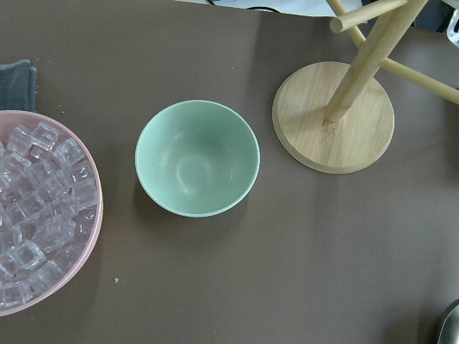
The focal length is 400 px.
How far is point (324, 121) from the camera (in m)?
0.489
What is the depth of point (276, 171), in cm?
48.3
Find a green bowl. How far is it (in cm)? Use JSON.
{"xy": [196, 154], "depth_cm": 47.4}
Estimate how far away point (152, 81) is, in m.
0.520
